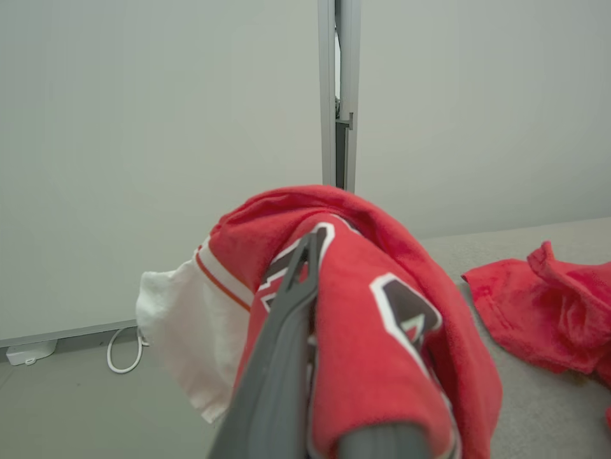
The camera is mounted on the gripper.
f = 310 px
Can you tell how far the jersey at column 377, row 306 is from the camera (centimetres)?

Roughly 6.2 centimetres.

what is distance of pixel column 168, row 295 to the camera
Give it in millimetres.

159 millimetres or so.

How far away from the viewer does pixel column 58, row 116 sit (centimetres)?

It's 54.1 centimetres away.

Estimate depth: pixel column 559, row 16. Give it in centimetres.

Looks like 59.8 centimetres.

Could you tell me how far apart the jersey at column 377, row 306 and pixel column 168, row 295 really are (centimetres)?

I get 12.9 centimetres.

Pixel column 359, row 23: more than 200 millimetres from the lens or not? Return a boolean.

true

